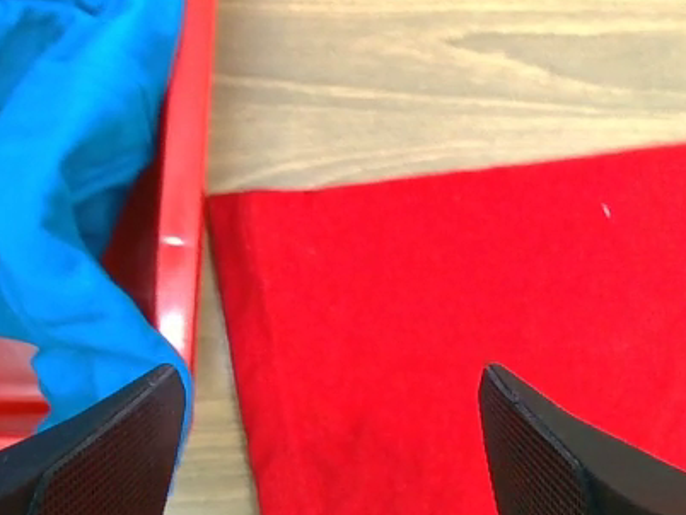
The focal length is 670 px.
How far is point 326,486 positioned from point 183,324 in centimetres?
11.5

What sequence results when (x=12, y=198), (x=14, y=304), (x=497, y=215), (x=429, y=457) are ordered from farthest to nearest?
(x=497, y=215) > (x=429, y=457) > (x=14, y=304) > (x=12, y=198)

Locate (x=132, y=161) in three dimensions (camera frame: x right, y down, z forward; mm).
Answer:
(-72, -33, 230)

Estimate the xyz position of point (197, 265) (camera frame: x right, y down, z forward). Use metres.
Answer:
(-0.047, 0.003, 0.219)

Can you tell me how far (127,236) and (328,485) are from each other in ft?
0.444

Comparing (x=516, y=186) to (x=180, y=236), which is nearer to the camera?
(x=180, y=236)

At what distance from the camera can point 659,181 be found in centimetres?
32.6

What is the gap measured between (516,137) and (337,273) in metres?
0.110

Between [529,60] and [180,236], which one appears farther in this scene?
[529,60]

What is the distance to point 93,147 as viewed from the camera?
19.7 cm

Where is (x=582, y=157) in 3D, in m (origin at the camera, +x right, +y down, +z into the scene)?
(0.116, -0.048, 0.324)

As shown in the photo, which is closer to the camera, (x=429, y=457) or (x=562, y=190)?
(x=429, y=457)

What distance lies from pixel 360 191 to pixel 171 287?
121 mm

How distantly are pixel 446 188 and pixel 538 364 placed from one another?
0.092 metres

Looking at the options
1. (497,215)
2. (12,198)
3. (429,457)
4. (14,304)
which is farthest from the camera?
(497,215)

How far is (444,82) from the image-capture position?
323 mm

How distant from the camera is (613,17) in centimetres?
34.0

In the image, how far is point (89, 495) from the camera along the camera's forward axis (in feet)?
0.320

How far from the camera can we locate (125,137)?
8.50 inches

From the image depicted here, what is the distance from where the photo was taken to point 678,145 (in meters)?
0.331

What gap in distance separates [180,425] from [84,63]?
109 millimetres

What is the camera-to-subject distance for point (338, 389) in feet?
0.958

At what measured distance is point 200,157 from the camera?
0.731 feet
